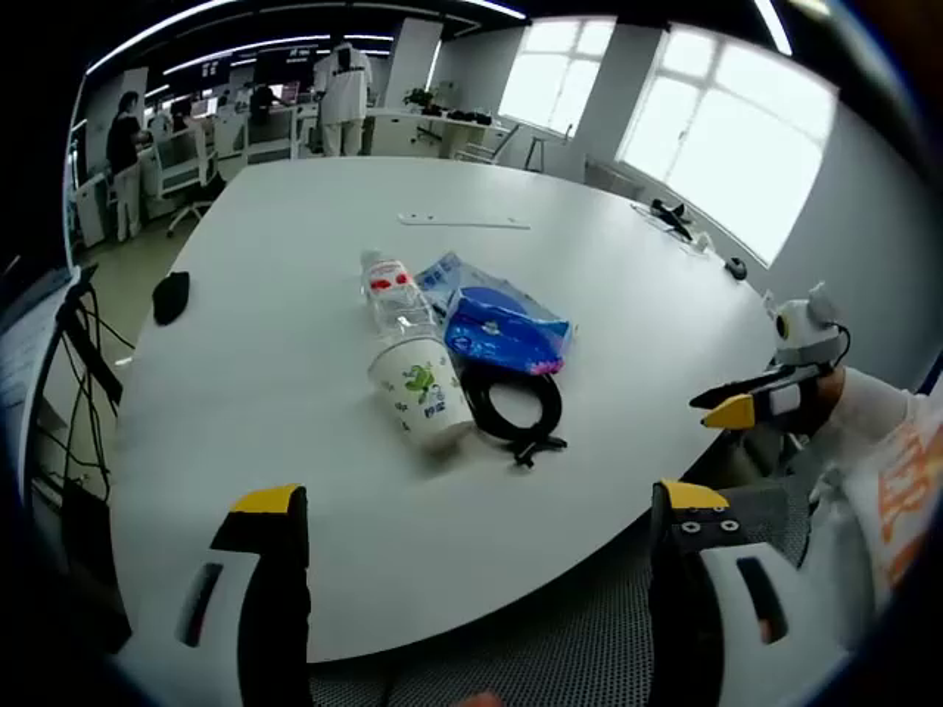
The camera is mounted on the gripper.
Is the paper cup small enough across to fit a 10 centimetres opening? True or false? True.
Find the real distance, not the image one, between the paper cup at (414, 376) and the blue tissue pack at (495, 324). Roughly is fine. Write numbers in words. Fourteen centimetres.
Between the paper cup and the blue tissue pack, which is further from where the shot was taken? The blue tissue pack.
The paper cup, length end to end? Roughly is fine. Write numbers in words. Nine centimetres.
